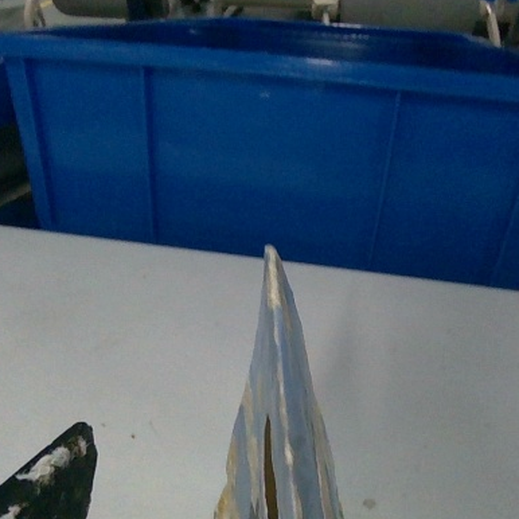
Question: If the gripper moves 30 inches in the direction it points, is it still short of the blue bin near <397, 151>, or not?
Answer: no

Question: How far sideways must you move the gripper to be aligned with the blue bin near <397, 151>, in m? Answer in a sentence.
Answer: The off-center distance of the blue bin near <397, 151> from the gripper centerline is 0.085 metres right.

